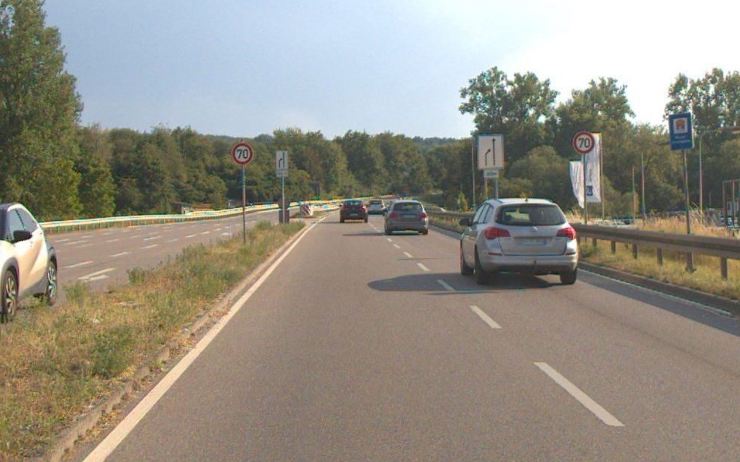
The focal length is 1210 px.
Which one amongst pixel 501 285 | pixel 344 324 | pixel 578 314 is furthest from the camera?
pixel 501 285

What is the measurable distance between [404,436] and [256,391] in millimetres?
2153

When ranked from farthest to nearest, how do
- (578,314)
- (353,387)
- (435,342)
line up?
(578,314) > (435,342) > (353,387)

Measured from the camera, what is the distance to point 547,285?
21427 mm

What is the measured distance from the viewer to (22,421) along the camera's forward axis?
7.31 meters

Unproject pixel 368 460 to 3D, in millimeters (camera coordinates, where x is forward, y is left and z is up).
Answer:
(7271, 13, -1301)

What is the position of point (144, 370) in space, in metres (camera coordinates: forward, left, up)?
(10.25, 1.89, -1.12)

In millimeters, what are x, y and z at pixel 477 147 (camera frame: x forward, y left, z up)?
(59089, -5276, 3871)

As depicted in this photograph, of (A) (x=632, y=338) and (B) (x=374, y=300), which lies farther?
(B) (x=374, y=300)

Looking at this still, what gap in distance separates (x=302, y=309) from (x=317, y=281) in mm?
5837

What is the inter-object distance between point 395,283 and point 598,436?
14.5m

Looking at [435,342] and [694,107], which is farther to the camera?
[694,107]

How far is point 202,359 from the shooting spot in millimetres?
11809

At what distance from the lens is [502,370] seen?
1106cm

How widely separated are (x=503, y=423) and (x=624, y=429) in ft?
2.76

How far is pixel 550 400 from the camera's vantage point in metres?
9.35

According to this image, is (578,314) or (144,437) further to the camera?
(578,314)

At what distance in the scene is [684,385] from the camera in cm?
1008

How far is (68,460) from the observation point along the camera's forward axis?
280 inches

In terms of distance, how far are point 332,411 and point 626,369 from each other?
11.2 ft

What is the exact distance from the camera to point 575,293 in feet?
64.1

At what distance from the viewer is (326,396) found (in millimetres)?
9495

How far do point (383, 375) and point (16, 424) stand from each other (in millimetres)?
4185
